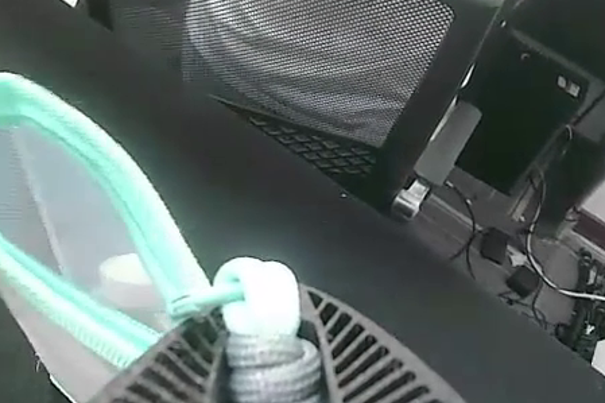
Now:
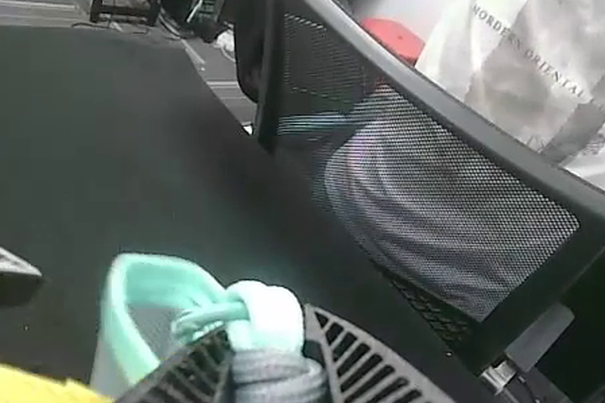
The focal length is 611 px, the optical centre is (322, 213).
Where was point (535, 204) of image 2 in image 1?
[409, 3]
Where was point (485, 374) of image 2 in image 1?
[398, 198]
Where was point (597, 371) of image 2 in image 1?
[518, 157]
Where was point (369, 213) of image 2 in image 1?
[244, 56]
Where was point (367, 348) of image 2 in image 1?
on the gripper
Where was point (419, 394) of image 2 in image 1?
on the gripper
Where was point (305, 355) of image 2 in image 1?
moved
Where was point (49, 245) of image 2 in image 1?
out of view
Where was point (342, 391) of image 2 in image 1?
on the gripper
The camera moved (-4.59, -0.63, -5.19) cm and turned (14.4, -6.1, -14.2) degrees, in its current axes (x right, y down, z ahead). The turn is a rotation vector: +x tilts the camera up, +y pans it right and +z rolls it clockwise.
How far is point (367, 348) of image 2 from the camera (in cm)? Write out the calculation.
Match in image 1: it moves with the camera, so can't triangulate
Estimated depth ≈ 11.5 cm
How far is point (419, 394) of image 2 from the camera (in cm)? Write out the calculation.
Match in image 1: it moves with the camera, so can't triangulate
Estimated depth ≈ 10.0 cm
